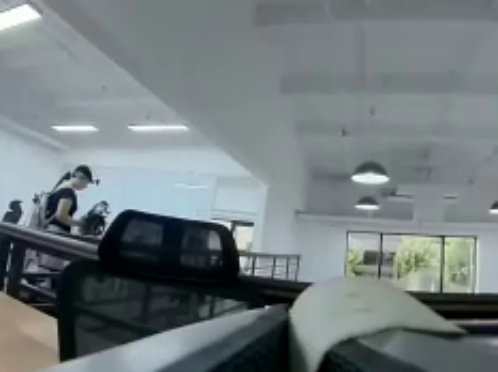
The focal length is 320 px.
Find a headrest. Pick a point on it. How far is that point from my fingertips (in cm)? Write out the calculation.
Where the fingertips would meet: pixel (300, 300), depth ~ 11.0 cm
Headrest: pixel (142, 242), depth ~ 78.2 cm
Forward = object depth - fingertip depth = 78.2 - 11.0 = 67.2 cm
Right of the fingertips ~ -36.0 cm
Down from the fingertips ~ 18.2 cm
Straight-line distance = sqrt(forward**2 + right**2 + down**2) = sqrt(67.2**2 + (-36.0)**2 + 18.2**2) = 78.4 cm
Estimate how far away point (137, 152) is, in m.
5.701
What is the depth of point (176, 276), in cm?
77.7
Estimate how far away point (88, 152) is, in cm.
580.8
